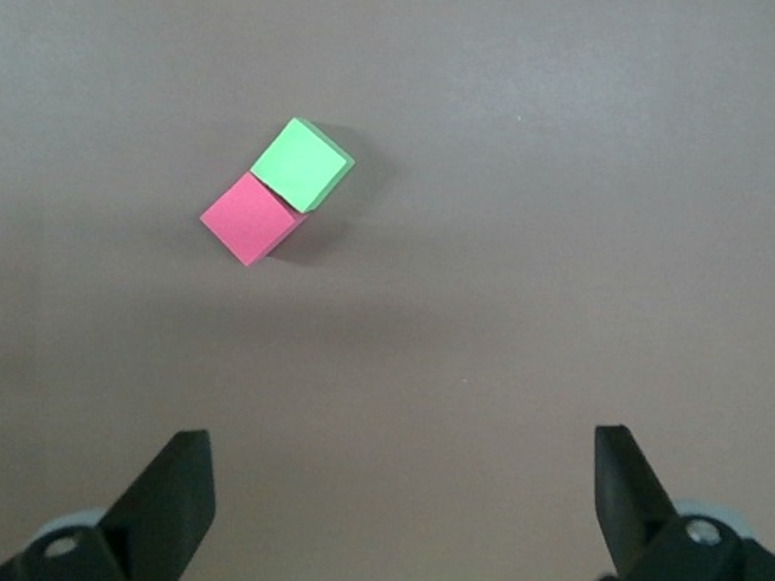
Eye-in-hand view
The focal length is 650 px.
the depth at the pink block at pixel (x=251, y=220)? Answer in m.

0.555 m

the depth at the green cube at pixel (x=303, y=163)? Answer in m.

0.550 m

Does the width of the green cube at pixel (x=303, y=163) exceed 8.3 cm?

nope

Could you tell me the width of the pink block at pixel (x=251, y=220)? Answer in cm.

6.3 cm

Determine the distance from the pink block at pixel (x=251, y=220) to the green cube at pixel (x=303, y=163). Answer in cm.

6.7 cm

